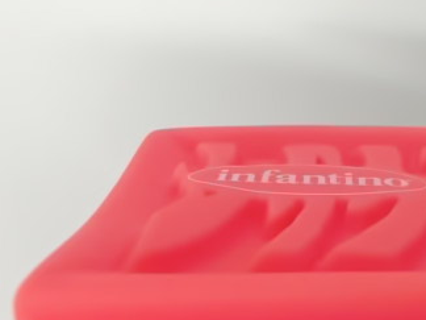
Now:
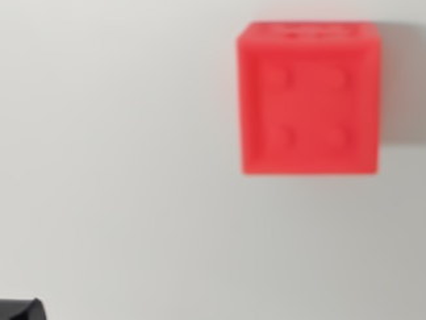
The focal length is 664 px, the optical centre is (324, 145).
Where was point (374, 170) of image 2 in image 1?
out of view
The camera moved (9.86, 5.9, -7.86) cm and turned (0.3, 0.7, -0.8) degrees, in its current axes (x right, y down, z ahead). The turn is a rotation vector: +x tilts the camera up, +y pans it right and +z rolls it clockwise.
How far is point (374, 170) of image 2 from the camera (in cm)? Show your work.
Same point in image 1: out of view, so can't triangulate
Estimated depth ≈ 26.3 cm
